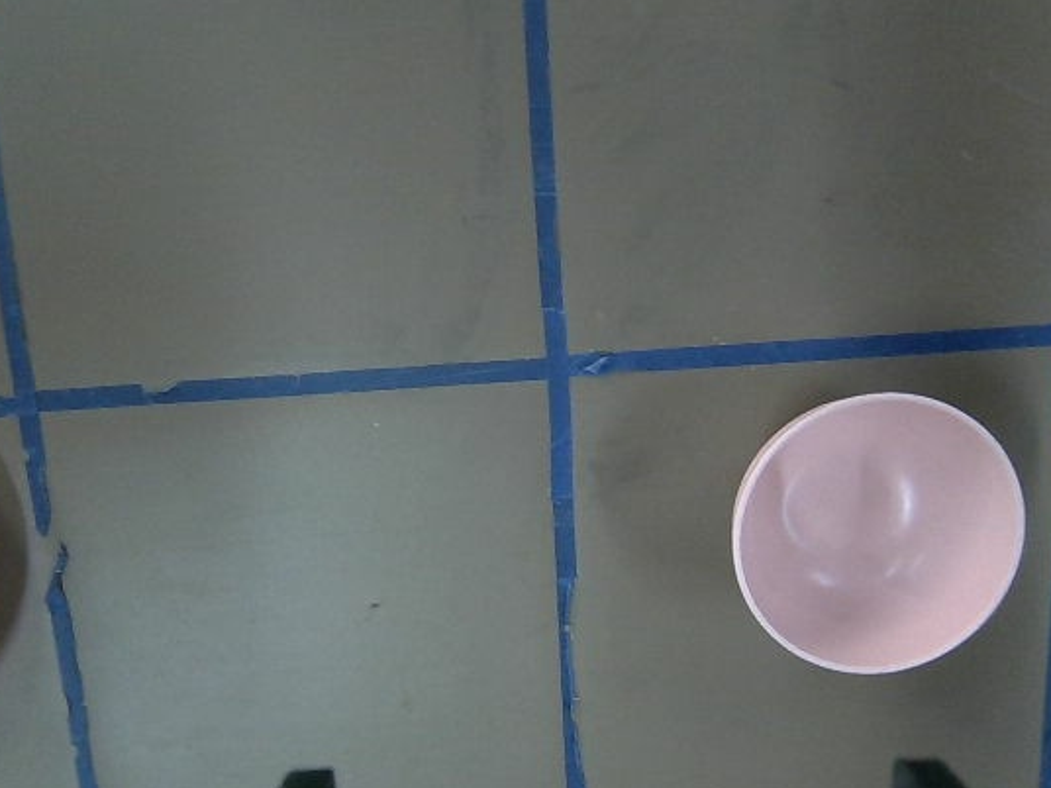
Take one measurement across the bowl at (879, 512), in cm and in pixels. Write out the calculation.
Real span: about 11.7 cm
Opposite edges: (878, 394), (878, 673)
Span in the image = 673 - 394 = 279 px
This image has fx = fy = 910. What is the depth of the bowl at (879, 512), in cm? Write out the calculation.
Distance from the camera = focal length * real span / span in the image = 910 * 11.7 / 279 = 38.2 cm
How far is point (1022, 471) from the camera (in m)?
0.422
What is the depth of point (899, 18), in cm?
38.0
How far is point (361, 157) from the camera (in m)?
0.391
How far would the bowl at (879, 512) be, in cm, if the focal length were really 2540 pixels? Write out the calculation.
Distance from the camera = focal length * real span / span in the image = 2540 * 11.7 / 279 = 106.5 cm
